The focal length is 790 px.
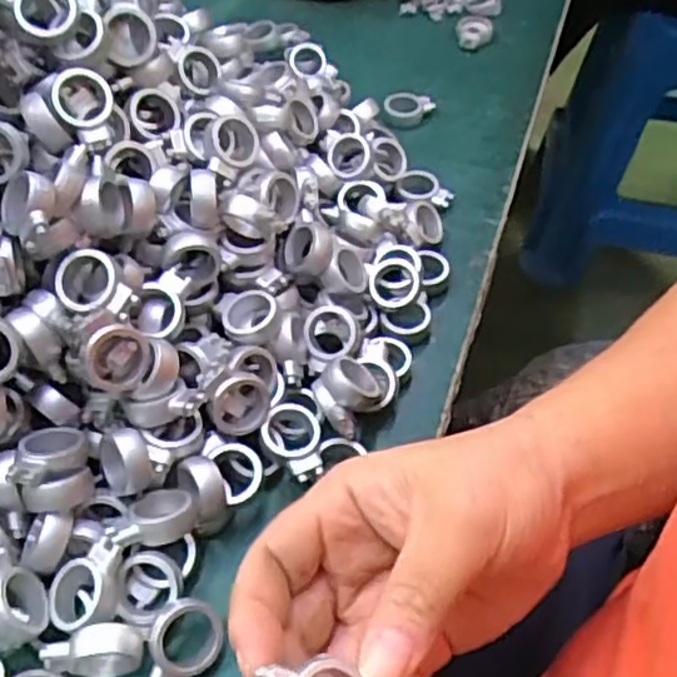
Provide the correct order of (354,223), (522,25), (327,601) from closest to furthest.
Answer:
(327,601)
(354,223)
(522,25)

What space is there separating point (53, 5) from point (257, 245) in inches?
5.66

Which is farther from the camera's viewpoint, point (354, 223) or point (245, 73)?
point (245, 73)

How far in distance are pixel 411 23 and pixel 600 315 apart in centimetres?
74.3

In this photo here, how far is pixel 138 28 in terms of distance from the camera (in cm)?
36.3

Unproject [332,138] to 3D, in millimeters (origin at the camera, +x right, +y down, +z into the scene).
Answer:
(-3, -112, 436)

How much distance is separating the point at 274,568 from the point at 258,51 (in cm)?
38.7

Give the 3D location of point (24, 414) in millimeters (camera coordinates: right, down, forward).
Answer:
(-129, 31, 324)

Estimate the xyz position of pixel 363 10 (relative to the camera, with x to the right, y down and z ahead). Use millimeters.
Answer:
(18, -241, 572)

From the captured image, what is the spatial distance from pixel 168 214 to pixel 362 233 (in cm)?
10.2

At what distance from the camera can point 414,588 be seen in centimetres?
22.8

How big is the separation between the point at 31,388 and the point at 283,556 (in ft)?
0.481

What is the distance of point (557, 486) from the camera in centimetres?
26.3

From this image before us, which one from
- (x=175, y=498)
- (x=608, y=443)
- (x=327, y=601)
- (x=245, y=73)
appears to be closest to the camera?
(x=327, y=601)

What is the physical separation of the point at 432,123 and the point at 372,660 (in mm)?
360

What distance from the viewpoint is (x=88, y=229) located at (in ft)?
1.081

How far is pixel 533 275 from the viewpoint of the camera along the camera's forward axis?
115.6 cm

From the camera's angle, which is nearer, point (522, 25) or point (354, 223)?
point (354, 223)

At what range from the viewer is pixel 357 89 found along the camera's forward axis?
0.506 meters

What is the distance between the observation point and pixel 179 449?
31.8 centimetres

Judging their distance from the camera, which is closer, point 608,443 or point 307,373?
point 608,443

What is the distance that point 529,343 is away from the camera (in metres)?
1.185

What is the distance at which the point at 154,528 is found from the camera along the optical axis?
300 millimetres
